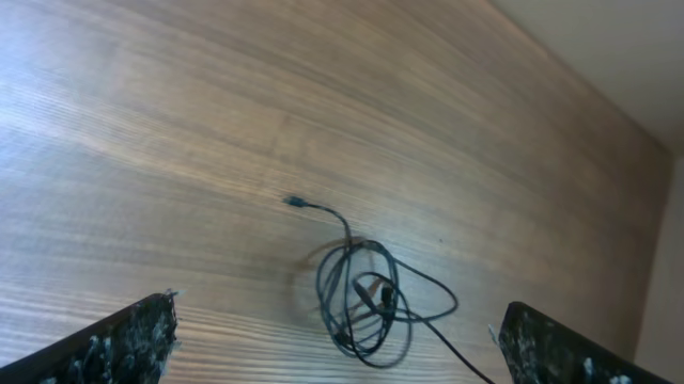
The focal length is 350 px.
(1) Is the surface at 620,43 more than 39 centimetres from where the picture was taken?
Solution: yes
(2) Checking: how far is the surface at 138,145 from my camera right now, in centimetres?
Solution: 31.8 centimetres
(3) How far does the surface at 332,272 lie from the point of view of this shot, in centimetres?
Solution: 41.9 centimetres
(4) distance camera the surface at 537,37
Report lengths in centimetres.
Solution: 56.8 centimetres
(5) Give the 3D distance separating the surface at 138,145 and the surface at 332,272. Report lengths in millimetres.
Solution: 247 millimetres
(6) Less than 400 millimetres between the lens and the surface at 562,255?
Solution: no
